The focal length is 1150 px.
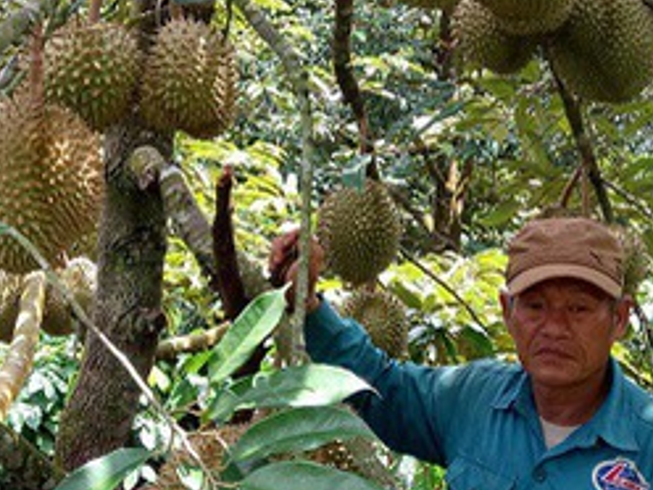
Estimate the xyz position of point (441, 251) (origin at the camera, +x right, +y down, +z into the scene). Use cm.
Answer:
(24, 1, 240)

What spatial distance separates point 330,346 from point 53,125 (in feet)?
1.77

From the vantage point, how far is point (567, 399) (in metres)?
1.52

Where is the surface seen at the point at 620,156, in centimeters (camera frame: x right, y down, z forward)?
(63, -19, 246)

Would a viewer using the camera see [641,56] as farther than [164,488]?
Yes

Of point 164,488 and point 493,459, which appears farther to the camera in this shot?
point 493,459

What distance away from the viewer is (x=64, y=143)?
118cm

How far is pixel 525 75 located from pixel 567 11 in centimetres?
65

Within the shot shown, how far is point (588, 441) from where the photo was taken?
4.71 feet

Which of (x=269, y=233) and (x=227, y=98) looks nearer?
(x=227, y=98)

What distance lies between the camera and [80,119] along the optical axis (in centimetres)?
123

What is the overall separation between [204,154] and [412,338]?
2.51ft

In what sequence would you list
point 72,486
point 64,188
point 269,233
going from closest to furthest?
point 72,486 → point 64,188 → point 269,233

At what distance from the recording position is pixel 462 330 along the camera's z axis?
2.10 m

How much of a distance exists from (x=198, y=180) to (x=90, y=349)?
1.11 m

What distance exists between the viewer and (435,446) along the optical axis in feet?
5.46

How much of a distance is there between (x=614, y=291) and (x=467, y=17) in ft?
1.75

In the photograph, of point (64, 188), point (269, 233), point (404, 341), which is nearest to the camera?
point (64, 188)

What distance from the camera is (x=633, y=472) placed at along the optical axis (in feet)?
4.55

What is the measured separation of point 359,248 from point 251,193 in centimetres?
93

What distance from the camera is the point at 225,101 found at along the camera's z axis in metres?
1.27

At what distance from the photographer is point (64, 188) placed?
3.89 ft

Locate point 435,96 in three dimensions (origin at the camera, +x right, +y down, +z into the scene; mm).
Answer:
(201, -274, 2106)
